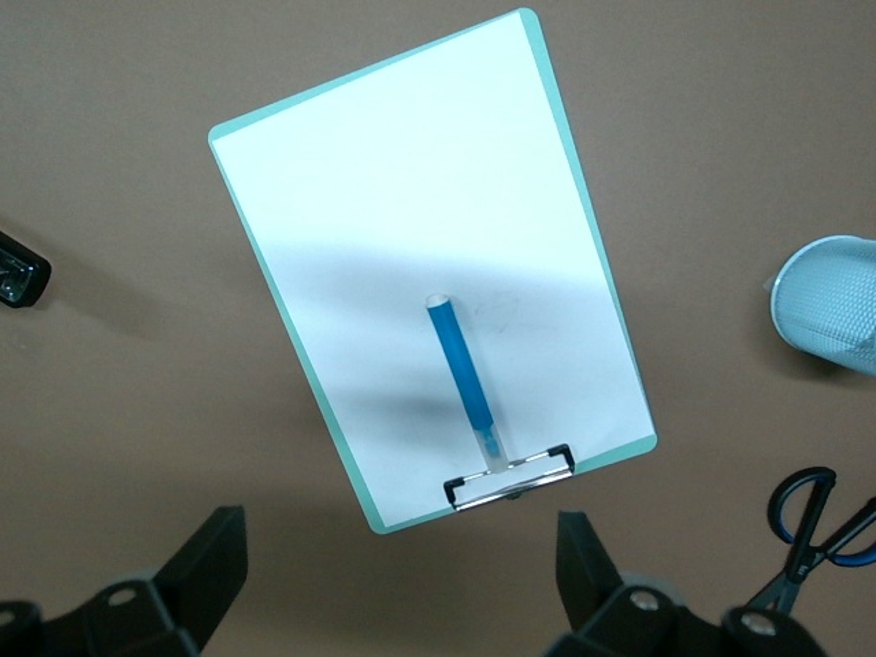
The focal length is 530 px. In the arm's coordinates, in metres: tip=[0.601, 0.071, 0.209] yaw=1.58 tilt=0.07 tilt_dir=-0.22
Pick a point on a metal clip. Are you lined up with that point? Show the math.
Metal clip: pixel (511, 474)
Spot straight below the gripper: (427, 360)
Offset right in the image ≈ 0.060 m
Offset up in the image ≈ -0.085 m
Image right, in the arm's axes = (cos(yaw), sin(yaw)) = (cos(1.58), sin(1.58)) = (-0.009, 1.000)
Image up, in the arm's axes = (-sin(yaw), cos(yaw)) = (-1.000, -0.009)
Move = offset right × image right + offset up × image up = 0.060 × (-0.009, 1.000) + (-0.085) × (-1.000, -0.009) = (0.084, 0.061) m
Target = tip + move = (0.601, 0.071) + (0.084, 0.061) = (0.685, 0.132) m
Length of the move = √(0.084² + 0.061²) = 0.104 m
Lined up (within 0.02 m)? 0.104 ≥ 0.02, so no
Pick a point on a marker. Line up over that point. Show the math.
Marker: pixel (461, 375)
Spot straight below the gripper: (427, 360)
Offset right in the image ≈ 0.024 m
Offset up in the image ≈ -0.008 m
Image right, in the arm's axes = (cos(yaw), sin(yaw)) = (cos(1.58), sin(1.58)) = (-0.009, 1.000)
Image up, in the arm's axes = (-sin(yaw), cos(yaw)) = (-1.000, -0.009)
Move = offset right × image right + offset up × image up = 0.024 × (-0.009, 1.000) + (-0.008) × (-1.000, -0.009) = (0.008, 0.024) m
Target = tip + move = (0.601, 0.071) + (0.008, 0.024) = (0.609, 0.095) m
Length of the move = √(0.008² + 0.024²) = 0.025 m
Lined up to begin with (within 0.02 m)? 0.025 ≥ 0.02, so no
